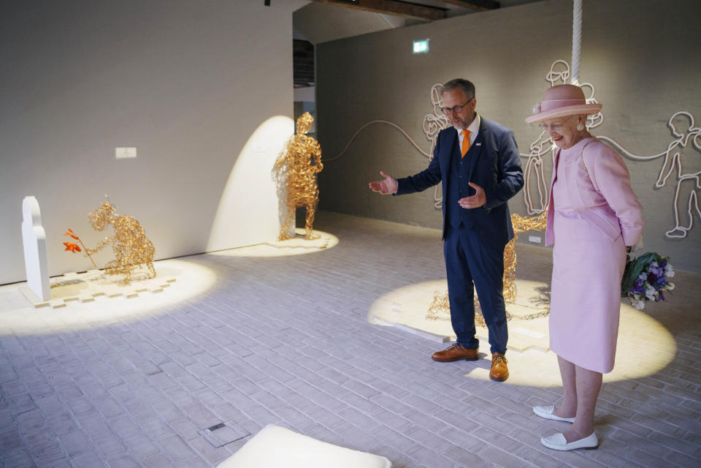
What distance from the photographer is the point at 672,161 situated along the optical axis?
237 inches

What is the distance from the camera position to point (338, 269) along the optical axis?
20.3 ft

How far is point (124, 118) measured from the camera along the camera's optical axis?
617 cm

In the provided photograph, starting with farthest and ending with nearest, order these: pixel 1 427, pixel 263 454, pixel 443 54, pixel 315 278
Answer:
pixel 443 54 > pixel 315 278 > pixel 1 427 > pixel 263 454

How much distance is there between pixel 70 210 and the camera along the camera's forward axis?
232 inches

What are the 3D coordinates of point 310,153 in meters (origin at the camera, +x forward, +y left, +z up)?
(7.59, 0.57, 1.14)

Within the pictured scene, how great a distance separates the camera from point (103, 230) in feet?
19.9

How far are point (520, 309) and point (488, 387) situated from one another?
1613mm

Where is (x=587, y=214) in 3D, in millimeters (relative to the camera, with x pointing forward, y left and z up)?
(2467, -1097, 90)

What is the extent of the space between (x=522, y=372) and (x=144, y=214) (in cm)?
479

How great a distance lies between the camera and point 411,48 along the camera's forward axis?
8.73 metres

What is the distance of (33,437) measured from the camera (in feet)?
9.21

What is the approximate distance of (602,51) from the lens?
6469 mm

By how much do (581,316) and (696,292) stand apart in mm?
3665

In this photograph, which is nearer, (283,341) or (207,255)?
(283,341)

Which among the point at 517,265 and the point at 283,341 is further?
the point at 517,265

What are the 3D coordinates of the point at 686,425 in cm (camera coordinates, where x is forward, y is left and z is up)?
(288, -181, -103)

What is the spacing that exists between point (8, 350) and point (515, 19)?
698 cm

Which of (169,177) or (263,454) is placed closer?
(263,454)

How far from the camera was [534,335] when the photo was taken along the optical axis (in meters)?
4.11

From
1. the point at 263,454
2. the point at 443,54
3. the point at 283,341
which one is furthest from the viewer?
the point at 443,54

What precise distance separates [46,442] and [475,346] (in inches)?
103

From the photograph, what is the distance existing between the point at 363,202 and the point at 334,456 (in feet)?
25.7
